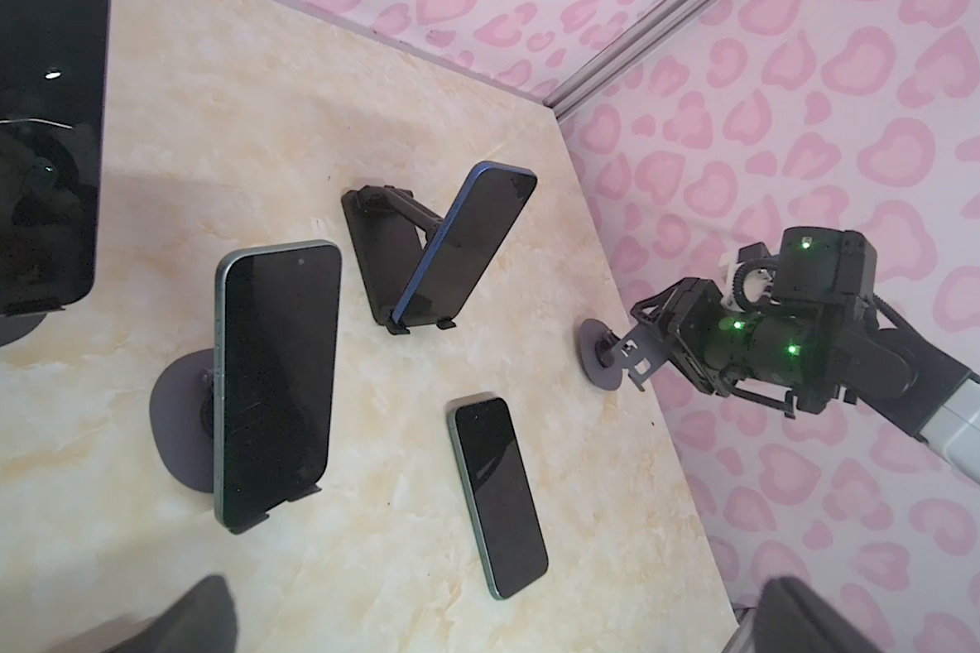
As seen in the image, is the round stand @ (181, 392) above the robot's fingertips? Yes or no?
Yes.
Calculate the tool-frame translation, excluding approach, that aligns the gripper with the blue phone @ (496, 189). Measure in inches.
Right by 0.2 in, down by 1.2 in.
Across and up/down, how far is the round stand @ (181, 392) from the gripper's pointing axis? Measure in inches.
Left by 7.2 in, down by 4.3 in.
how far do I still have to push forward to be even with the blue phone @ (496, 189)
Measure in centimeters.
About 32.6 cm.
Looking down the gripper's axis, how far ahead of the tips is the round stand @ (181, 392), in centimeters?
About 21.0 cm.
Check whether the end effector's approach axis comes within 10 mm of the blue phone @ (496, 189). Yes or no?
No.
